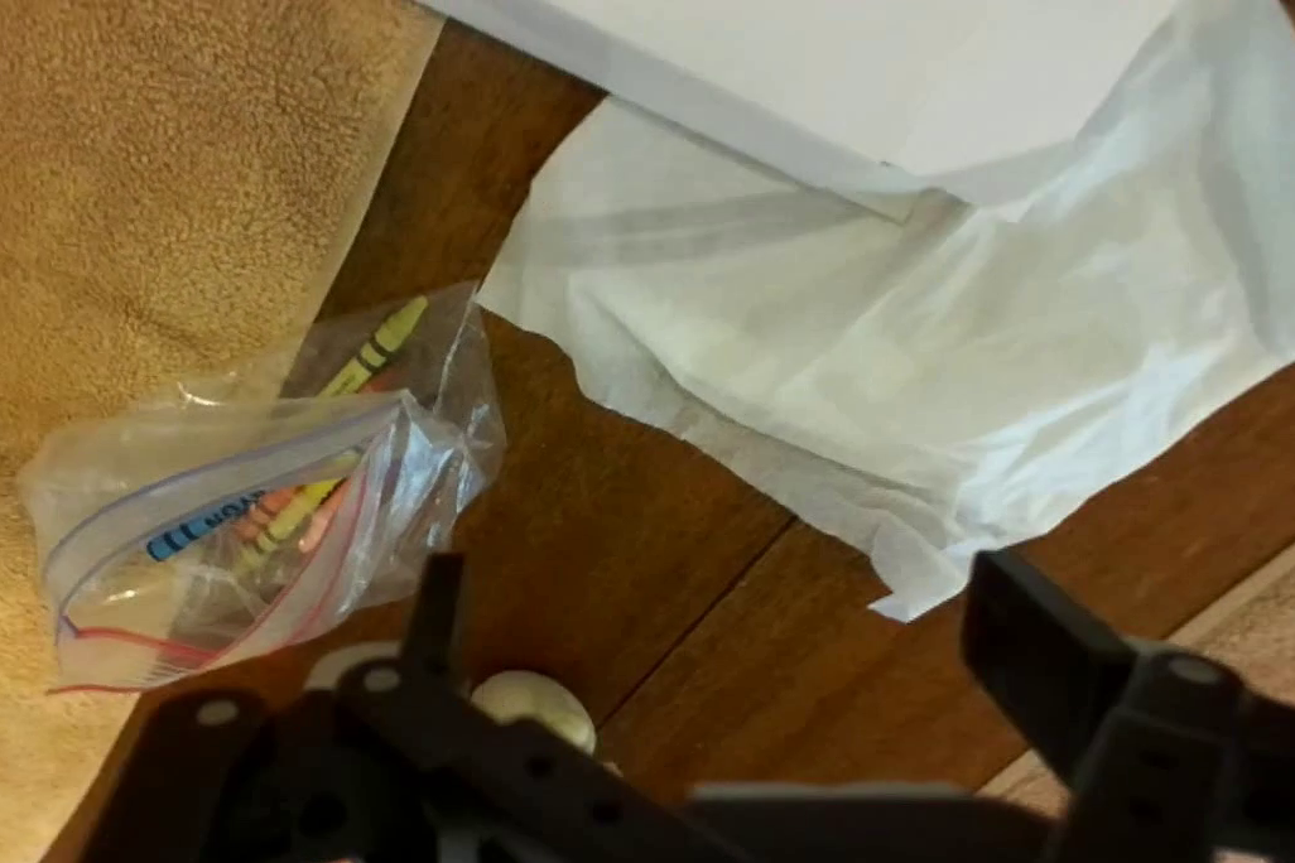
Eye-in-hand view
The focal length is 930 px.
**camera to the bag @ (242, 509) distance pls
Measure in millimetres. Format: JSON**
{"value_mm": 238}

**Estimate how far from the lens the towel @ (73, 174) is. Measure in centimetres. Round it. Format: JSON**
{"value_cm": 25}

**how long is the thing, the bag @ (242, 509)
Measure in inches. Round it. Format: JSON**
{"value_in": 5}

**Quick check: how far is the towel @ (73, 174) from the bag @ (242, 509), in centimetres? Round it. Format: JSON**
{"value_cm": 11}

